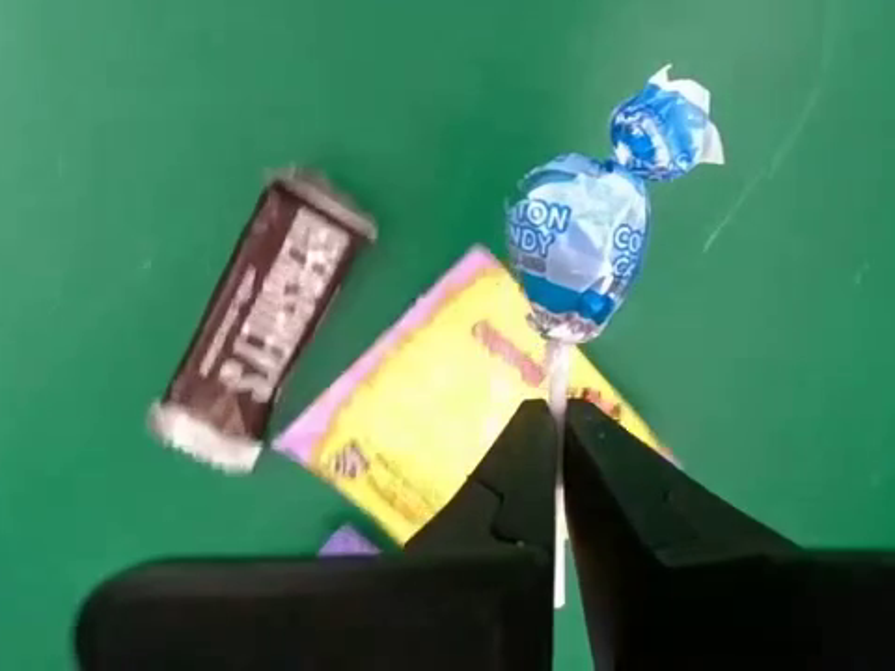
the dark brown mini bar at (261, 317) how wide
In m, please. About 0.027m
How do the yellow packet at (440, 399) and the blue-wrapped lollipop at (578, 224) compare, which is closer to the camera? The blue-wrapped lollipop
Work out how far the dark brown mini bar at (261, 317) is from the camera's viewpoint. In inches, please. About 6.2in
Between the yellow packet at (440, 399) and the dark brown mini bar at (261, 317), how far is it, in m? About 0.051m
